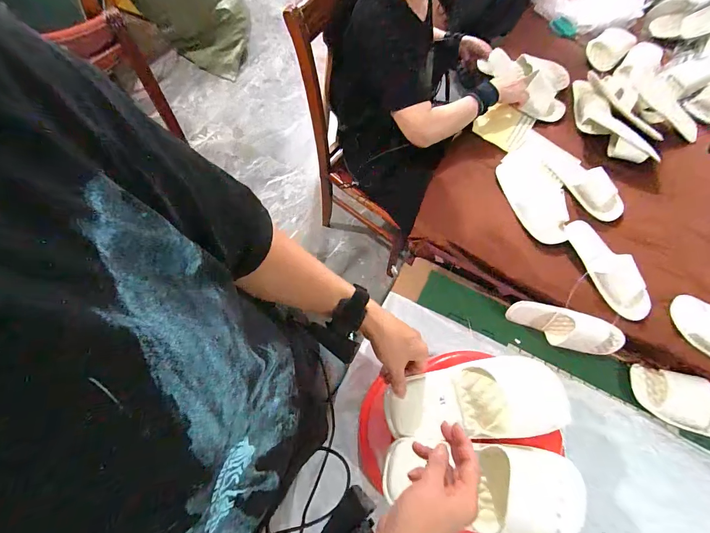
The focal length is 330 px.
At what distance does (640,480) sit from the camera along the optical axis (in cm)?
68.7

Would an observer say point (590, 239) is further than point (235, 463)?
Yes

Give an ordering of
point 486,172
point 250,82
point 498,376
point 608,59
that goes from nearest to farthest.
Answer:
point 498,376 → point 486,172 → point 608,59 → point 250,82

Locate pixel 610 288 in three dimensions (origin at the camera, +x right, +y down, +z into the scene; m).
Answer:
(0.559, 0.048, 0.726)

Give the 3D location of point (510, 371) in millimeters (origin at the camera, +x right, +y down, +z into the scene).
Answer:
(234, 157, 499)

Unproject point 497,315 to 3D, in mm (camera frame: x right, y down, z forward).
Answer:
(353, 120, 821)

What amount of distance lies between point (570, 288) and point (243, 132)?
1877mm

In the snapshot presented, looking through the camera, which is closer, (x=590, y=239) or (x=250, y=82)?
(x=590, y=239)

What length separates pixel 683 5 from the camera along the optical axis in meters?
1.083

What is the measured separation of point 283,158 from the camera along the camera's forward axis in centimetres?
183.3

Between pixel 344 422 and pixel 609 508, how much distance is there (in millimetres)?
562

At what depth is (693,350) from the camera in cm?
70.9

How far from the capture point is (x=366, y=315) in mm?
421

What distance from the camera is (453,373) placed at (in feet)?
1.607

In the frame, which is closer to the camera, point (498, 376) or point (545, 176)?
point (498, 376)

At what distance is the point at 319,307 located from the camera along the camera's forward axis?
42.5 cm

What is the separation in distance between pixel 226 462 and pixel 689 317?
950 mm

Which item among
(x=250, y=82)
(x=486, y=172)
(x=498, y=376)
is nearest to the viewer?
(x=498, y=376)

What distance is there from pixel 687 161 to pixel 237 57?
7.165 ft

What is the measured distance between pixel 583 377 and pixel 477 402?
0.451 metres

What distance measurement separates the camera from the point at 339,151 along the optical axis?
4.070 feet

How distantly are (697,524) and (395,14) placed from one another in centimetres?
137.0

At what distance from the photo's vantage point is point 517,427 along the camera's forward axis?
46.9 cm
